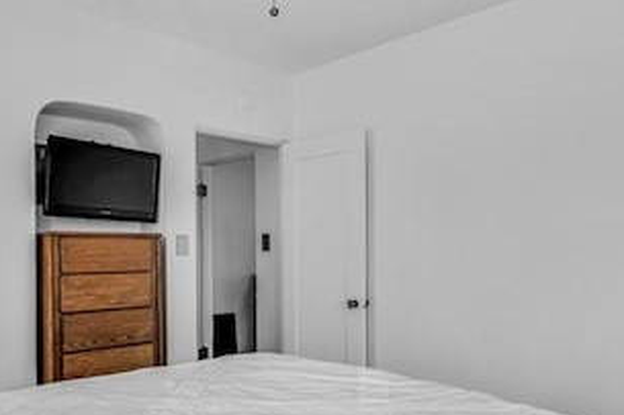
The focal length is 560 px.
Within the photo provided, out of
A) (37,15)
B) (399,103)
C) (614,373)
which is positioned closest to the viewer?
(614,373)

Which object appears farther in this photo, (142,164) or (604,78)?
(142,164)

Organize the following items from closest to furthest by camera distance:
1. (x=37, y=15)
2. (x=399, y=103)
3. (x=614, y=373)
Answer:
(x=614, y=373) < (x=37, y=15) < (x=399, y=103)

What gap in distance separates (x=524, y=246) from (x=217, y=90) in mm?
2146

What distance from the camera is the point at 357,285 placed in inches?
142

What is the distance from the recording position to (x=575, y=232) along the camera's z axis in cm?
270

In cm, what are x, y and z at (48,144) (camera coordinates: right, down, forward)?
(-135, -32, 293)

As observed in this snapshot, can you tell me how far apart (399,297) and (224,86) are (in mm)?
1792

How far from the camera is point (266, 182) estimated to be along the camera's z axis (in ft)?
16.5

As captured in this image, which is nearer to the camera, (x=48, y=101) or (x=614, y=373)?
(x=614, y=373)

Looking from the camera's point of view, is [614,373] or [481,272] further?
[481,272]

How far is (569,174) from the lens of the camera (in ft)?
8.99

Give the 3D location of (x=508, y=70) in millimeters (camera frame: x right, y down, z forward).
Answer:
(1055, -725, 3025)

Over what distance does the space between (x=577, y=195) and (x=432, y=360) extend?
124cm

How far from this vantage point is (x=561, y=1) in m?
2.82

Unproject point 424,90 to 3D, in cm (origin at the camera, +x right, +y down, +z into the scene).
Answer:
(68, -69, 341)

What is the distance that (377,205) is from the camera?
3602 mm

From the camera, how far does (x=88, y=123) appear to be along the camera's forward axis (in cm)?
350

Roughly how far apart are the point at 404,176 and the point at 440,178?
27cm

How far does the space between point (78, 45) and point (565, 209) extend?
2.69 m

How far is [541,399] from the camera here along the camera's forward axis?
2753 millimetres

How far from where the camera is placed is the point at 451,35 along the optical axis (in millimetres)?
3292

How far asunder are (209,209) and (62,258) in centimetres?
273
